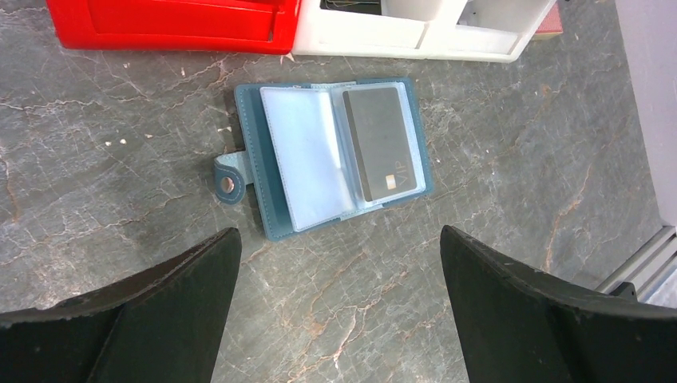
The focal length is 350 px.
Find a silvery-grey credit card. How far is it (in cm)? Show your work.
Pixel: (372, 104)
Edges: (369, 90), (391, 194)
Size in the image = sqrt((391 - 369)^2 + (194 - 90)^2) = 106 px
Physical size ≈ 8.4 cm
Distance = focal length * physical size / size in the image = 350 * 8.4 / 106 = 27.7 cm
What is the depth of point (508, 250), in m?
0.361
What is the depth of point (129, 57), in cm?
20.0
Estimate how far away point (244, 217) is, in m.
0.227
